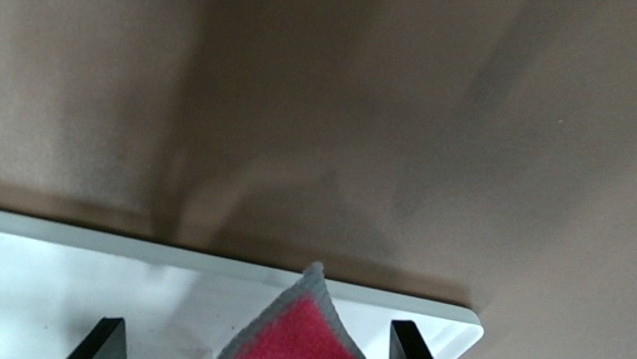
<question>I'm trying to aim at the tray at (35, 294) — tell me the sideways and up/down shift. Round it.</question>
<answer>Left by 9 cm, up by 0 cm</answer>
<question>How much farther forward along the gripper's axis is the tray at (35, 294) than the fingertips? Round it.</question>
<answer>Around 2 cm</answer>
